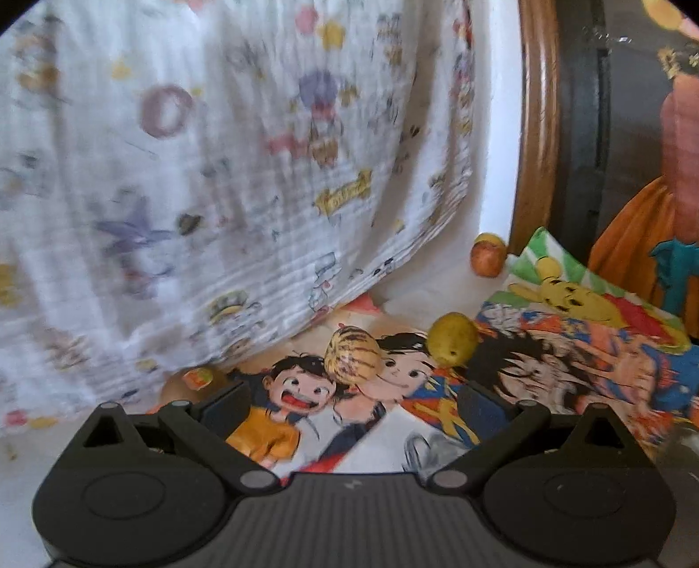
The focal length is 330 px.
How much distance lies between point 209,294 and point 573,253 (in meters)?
0.829

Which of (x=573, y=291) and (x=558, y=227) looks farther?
(x=558, y=227)

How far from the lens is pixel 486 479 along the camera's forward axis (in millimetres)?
58

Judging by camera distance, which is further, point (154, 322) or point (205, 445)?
point (154, 322)

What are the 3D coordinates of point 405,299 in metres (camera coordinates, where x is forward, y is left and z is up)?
(0.459, -0.079, -0.021)

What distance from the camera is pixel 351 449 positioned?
228 millimetres

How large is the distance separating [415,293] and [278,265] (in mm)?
261

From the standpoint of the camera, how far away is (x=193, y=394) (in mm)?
213

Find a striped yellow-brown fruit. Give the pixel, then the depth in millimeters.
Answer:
[353, 356], 278 millimeters

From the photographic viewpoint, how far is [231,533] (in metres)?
0.041

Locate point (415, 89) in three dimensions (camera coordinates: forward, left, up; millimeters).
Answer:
(352, -80, 243)

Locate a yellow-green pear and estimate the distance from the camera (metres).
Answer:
(453, 345), 0.299 metres

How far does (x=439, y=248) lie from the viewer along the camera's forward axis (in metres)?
0.536

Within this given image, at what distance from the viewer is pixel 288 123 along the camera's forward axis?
22.6cm

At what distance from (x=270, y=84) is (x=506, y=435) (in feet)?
0.809

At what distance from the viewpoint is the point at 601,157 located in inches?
22.48

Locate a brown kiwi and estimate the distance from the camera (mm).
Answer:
(194, 382), 220 mm

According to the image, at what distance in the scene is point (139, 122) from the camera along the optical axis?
0.152 metres

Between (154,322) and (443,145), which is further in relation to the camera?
(443,145)

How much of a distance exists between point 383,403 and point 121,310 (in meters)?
0.225

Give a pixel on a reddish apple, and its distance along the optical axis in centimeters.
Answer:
(486,260), 52.2 centimeters
